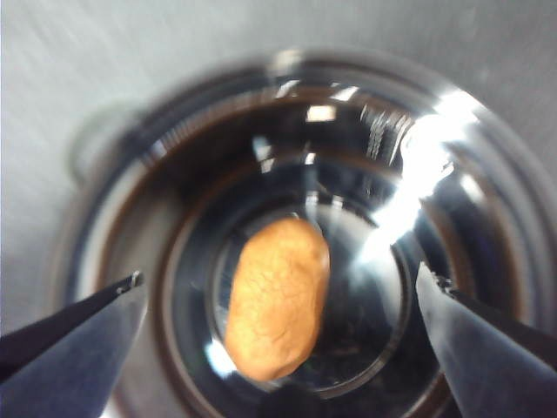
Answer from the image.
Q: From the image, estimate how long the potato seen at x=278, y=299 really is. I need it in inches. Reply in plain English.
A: I'd guess 3.5 in.
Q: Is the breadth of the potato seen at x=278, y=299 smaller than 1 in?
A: No.
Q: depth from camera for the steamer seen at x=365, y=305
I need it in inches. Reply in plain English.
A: I'd estimate 10.6 in.
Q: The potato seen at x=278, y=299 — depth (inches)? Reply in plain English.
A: It's about 7.8 in away.
